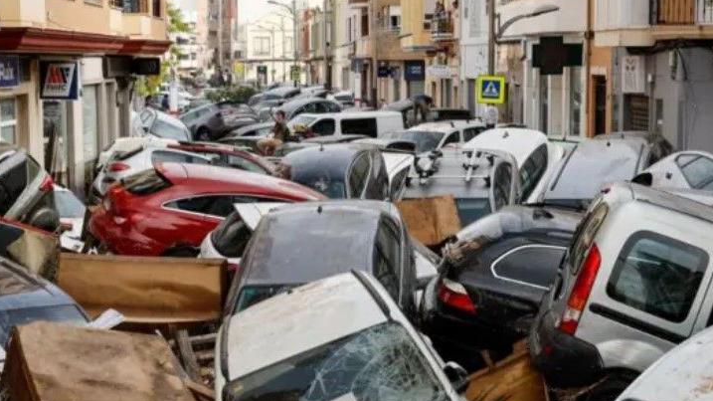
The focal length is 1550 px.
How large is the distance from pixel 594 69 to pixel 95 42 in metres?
11.0

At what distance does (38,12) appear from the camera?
24.0 metres

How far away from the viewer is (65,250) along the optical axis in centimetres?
1478

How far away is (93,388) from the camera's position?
781cm

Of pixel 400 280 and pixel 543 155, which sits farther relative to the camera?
pixel 543 155

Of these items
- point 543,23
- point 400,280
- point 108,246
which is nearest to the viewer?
point 400,280

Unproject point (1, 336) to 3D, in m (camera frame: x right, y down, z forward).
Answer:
(-2.19, 0.84, 9.54)

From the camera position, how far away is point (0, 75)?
25.0 m

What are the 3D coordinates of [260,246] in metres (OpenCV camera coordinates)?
(-0.70, 0.33, 11.18)

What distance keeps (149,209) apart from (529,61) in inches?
998

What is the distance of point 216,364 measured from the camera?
8395 mm

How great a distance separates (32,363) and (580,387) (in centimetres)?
298

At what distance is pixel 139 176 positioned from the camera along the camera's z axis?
16001 mm

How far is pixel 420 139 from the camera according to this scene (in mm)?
29270

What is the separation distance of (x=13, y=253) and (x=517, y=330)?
4276mm

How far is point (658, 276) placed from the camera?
856 centimetres

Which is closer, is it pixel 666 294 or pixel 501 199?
pixel 666 294

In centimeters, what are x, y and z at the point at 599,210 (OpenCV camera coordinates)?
(143, 6, 916)

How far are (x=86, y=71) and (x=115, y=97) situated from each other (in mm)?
5284

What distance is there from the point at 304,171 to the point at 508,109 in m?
27.2

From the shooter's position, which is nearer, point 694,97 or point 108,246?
point 108,246

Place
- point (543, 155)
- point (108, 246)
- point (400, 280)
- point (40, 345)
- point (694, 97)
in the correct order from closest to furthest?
point (40, 345), point (400, 280), point (108, 246), point (543, 155), point (694, 97)

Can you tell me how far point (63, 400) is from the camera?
24.5 ft
